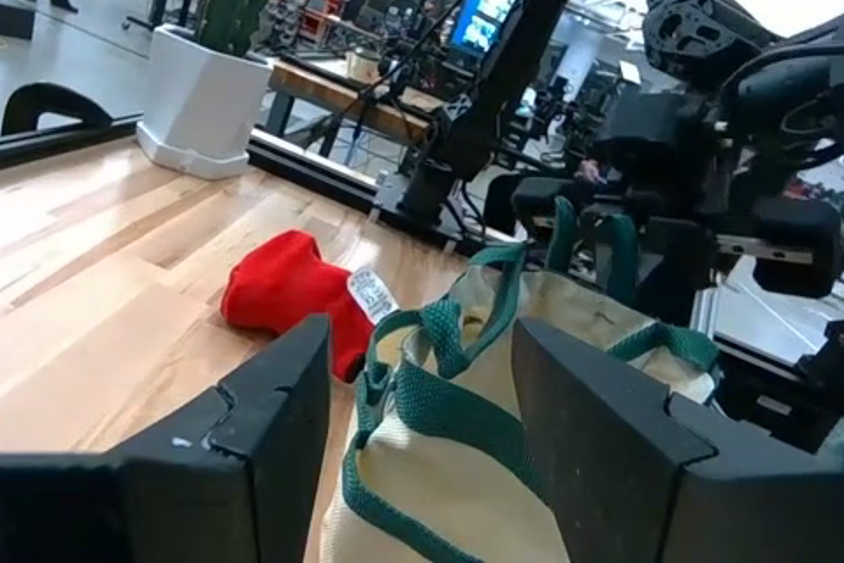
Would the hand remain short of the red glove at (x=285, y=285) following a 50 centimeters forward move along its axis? no
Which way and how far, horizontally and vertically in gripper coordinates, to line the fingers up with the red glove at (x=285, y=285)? left: 3 inches, down: 4 inches
